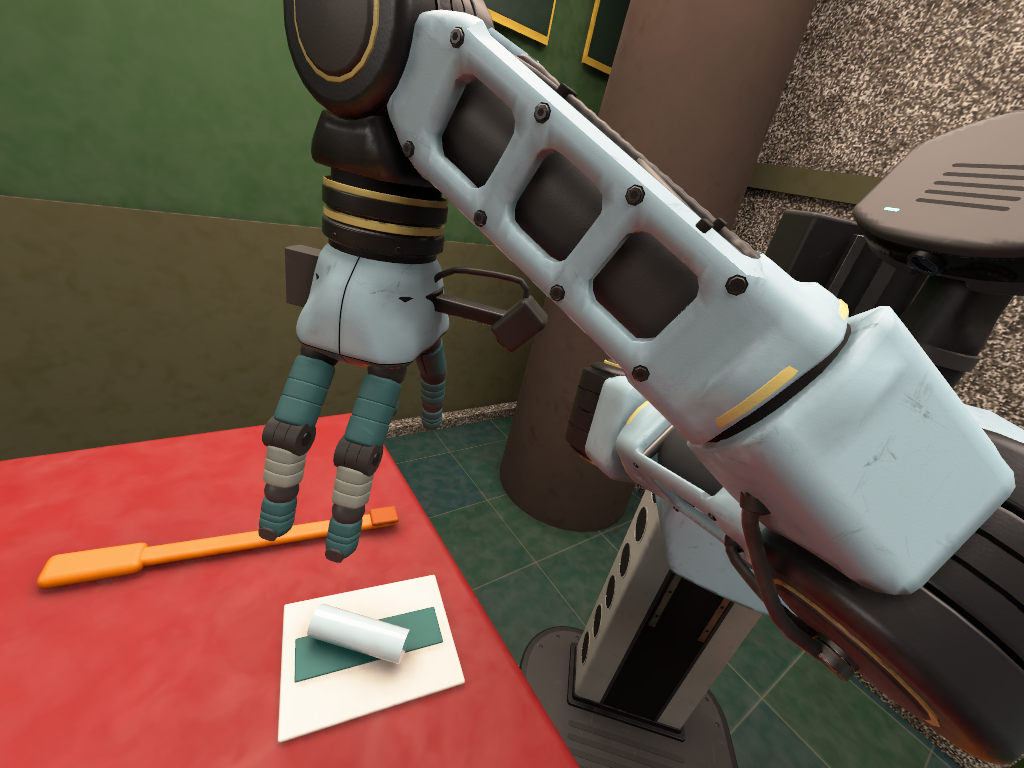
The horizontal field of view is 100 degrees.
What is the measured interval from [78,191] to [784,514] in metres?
1.584

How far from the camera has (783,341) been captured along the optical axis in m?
0.123

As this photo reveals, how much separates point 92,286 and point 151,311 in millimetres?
134

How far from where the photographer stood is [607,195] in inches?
5.35

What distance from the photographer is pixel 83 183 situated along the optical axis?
106.8 centimetres

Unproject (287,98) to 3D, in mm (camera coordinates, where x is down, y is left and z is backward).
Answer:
(-805, 633, -1208)

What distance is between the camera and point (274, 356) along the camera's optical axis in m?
1.506

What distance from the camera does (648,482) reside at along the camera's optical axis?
1.124 feet

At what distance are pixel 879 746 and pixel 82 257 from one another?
8.070 ft

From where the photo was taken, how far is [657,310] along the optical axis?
0.146 metres

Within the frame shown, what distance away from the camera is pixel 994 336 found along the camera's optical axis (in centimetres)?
100.3

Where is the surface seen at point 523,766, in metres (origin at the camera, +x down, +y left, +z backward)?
(0.287, -0.009, -0.321)

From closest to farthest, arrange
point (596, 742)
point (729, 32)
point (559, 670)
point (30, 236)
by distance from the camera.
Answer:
point (596, 742)
point (559, 670)
point (729, 32)
point (30, 236)

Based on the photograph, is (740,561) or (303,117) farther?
(303,117)

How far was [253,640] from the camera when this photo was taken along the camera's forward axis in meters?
0.360

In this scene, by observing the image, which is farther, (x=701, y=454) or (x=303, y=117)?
(x=303, y=117)

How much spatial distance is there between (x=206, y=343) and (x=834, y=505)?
1.651 m

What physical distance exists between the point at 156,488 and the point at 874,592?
24.31 inches

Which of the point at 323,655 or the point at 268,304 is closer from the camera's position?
the point at 323,655

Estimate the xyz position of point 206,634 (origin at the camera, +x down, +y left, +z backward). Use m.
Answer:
(0.209, 0.255, -0.357)

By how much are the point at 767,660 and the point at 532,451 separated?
95.0 cm

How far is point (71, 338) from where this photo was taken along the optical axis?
118.3 centimetres

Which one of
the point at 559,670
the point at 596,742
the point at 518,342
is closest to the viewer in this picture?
the point at 518,342
